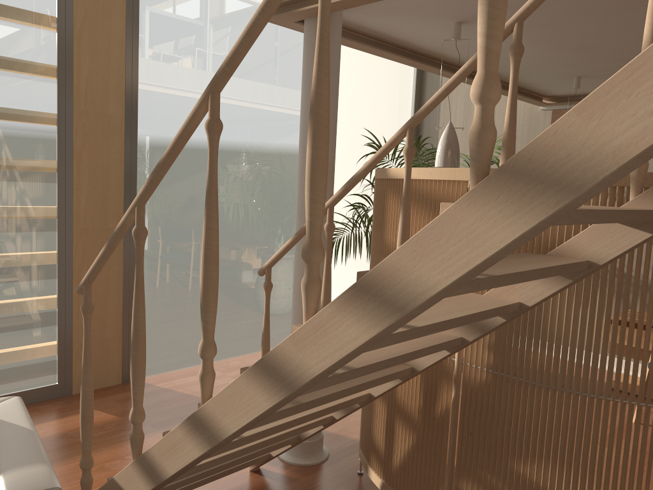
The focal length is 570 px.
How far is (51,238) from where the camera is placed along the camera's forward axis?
3748mm

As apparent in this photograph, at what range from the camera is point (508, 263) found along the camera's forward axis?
1589 millimetres

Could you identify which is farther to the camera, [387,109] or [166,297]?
[387,109]

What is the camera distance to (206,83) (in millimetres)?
4476

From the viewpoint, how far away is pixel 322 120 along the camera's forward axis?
128 centimetres

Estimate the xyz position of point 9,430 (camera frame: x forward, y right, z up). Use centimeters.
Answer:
(211, -118, -69)

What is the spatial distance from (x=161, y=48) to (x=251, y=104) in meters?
0.90

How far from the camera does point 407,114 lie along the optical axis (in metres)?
6.36

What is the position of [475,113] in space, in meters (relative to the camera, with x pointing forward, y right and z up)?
(1.01, 0.27, 0.24)

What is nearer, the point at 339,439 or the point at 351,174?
the point at 339,439

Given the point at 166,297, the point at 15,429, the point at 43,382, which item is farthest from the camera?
the point at 166,297

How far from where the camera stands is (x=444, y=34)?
11.1 ft

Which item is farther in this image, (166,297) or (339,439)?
(166,297)

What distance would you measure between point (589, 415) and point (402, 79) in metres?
4.88

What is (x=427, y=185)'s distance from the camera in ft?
7.93

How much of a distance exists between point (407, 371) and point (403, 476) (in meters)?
0.66

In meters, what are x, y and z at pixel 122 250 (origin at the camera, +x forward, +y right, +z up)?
(4.11, -1.48, -0.04)

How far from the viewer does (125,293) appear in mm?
4165

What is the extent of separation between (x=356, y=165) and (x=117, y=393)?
3.17 meters

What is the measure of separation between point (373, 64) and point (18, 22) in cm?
341

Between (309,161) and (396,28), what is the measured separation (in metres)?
2.33

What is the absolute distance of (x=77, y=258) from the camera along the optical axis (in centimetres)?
388

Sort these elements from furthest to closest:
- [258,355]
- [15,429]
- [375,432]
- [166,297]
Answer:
1. [258,355]
2. [166,297]
3. [375,432]
4. [15,429]
